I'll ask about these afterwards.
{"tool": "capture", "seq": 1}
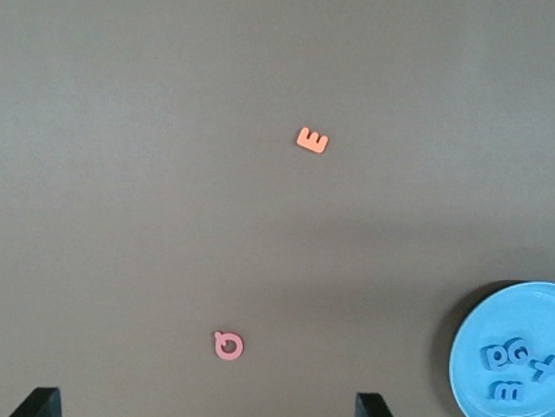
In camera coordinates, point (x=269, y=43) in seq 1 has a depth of 22.5 inches.
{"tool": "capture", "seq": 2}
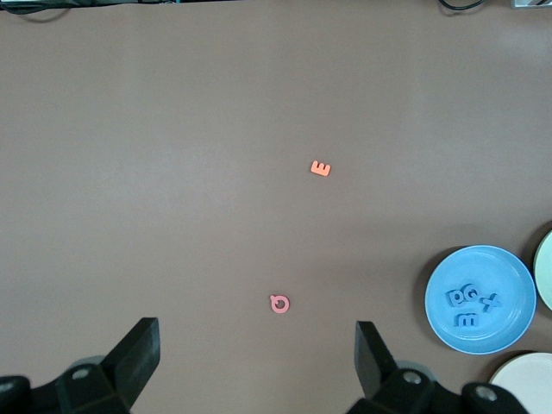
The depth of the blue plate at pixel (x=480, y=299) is 24.0 inches.
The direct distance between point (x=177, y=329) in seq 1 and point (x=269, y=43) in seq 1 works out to 13.7 inches.
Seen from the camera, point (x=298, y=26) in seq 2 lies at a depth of 23.7 inches.
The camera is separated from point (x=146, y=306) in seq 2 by 24.6 inches.
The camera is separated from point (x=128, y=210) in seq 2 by 24.3 inches.
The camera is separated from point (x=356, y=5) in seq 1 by 22.8 inches.
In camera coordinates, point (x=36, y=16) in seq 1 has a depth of 21.3 inches.
